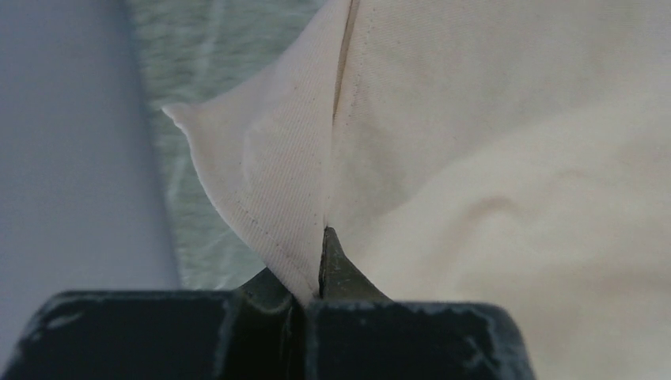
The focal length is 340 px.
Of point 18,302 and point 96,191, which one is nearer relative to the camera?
point 18,302

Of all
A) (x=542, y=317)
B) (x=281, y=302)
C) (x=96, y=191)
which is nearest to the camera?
(x=281, y=302)

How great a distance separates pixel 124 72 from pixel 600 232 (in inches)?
14.77

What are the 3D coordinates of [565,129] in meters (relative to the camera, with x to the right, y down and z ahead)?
(0.127, -0.035, 0.186)

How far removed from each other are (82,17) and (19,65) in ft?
0.209

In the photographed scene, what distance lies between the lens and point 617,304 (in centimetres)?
22.0

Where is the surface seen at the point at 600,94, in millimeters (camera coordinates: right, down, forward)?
(141, -52, 178)

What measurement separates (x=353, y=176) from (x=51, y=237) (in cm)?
24.4

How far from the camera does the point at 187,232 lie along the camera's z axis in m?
0.354

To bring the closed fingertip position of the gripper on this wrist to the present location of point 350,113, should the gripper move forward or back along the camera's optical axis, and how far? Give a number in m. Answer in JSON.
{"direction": "forward", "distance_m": 0.029}

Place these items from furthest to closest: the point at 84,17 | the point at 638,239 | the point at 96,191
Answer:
the point at 96,191 → the point at 84,17 → the point at 638,239

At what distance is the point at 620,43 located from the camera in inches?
6.66

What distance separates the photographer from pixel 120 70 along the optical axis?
28.9 cm

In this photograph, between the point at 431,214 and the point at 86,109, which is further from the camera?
the point at 86,109

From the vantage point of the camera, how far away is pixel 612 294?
218mm

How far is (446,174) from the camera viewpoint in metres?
0.196

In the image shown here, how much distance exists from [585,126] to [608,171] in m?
0.032

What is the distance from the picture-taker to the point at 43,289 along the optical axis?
0.259 meters

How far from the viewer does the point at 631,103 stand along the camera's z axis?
0.584 ft

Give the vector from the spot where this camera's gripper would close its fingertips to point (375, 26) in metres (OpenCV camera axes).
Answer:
(0.026, -0.098, 0.016)

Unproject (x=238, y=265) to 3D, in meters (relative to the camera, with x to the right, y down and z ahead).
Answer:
(-0.101, 0.077, 0.357)

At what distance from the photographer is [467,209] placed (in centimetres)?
20.2

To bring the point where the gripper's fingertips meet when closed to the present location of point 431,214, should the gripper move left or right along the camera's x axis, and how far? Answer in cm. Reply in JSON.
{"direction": "right", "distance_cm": 6.4}

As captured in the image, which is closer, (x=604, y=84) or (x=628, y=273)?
(x=604, y=84)

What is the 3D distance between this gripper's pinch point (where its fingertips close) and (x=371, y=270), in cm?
7.2

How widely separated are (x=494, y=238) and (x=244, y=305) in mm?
204

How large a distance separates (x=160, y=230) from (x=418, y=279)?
0.926 ft
